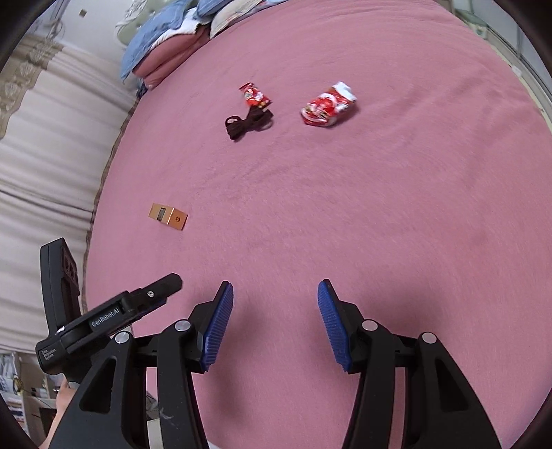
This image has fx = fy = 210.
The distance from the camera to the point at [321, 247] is 10.2 inches.
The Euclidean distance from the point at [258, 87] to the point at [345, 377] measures 22.2 inches.
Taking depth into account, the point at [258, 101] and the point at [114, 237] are 29.2 inches apart.
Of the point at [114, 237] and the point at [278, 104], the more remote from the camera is the point at [114, 237].
